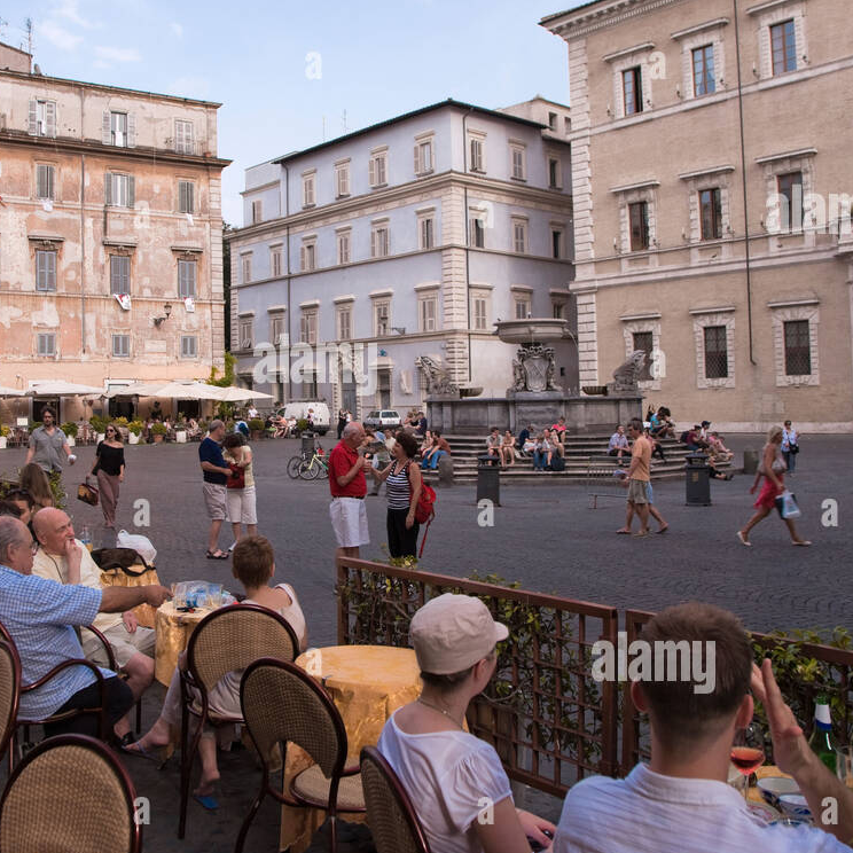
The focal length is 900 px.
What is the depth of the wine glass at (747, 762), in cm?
268.6
